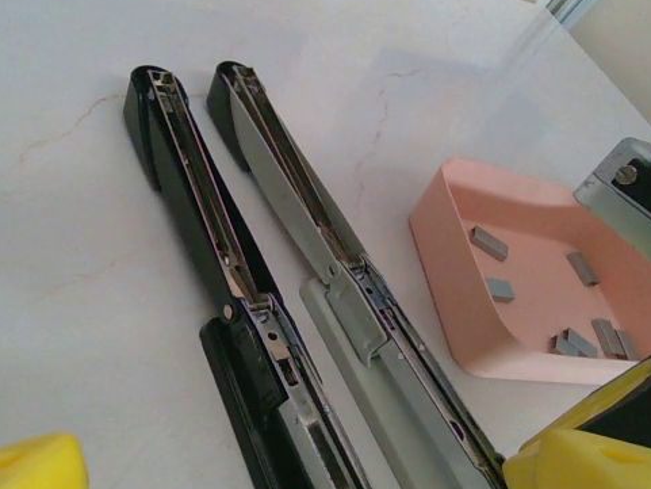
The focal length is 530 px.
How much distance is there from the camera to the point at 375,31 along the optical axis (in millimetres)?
484

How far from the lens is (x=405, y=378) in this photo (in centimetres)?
23.0

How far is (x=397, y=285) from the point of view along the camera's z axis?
0.300 m

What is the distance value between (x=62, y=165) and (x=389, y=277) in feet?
0.579

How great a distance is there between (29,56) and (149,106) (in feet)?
0.256

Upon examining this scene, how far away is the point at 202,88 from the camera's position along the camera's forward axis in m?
0.322

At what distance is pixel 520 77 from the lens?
1.922 feet

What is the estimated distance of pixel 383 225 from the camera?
326 millimetres

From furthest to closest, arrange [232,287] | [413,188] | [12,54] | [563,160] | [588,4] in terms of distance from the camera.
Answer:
[588,4]
[563,160]
[413,188]
[12,54]
[232,287]

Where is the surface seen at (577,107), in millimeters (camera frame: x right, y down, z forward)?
(283, -154, 614)

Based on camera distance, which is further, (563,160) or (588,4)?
(588,4)

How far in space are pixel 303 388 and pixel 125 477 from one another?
0.229ft

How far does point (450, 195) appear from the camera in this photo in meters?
0.298

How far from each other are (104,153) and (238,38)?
0.527ft

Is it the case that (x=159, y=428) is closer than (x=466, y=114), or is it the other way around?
(x=159, y=428)

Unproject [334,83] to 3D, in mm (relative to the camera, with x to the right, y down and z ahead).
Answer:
(7, -119, 399)

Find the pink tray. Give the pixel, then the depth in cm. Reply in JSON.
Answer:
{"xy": [450, 262], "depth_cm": 29.2}

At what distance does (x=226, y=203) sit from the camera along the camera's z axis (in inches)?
9.38
